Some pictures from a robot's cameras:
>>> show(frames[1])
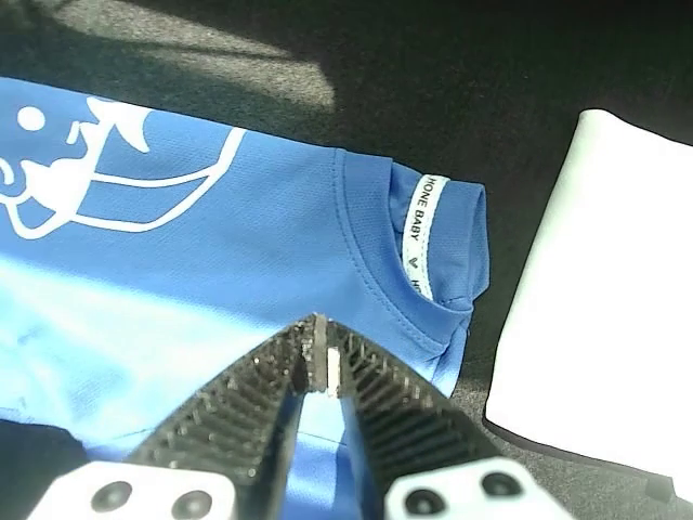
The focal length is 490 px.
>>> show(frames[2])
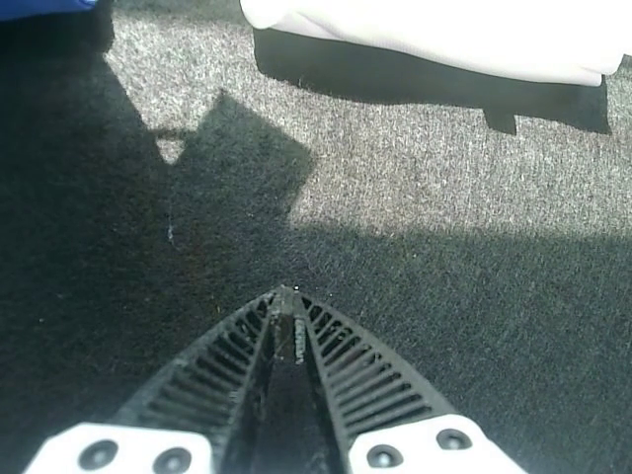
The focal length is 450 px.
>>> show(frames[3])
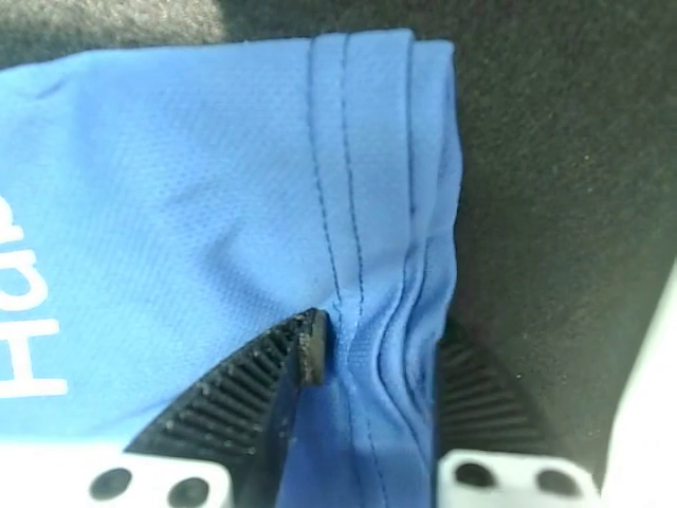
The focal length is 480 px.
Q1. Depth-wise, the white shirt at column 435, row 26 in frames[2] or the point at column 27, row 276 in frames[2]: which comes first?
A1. point at column 27, row 276 in frames[2]

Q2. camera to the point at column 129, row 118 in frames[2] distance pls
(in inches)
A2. 5.9

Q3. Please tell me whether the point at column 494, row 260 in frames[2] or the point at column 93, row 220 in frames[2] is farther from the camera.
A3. point at column 494, row 260 in frames[2]

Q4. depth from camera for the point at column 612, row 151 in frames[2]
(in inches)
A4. 7.8

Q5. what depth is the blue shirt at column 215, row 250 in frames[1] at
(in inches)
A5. 8.5

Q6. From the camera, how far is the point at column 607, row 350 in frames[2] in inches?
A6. 7.1

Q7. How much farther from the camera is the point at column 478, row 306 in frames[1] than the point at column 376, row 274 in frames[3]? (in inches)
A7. 4.9

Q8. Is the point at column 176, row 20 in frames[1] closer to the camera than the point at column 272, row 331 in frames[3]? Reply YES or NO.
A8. NO

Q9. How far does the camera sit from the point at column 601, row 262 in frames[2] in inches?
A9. 7.3

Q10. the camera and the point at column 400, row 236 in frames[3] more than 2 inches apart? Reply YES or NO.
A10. YES

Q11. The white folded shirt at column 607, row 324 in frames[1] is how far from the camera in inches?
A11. 8.6

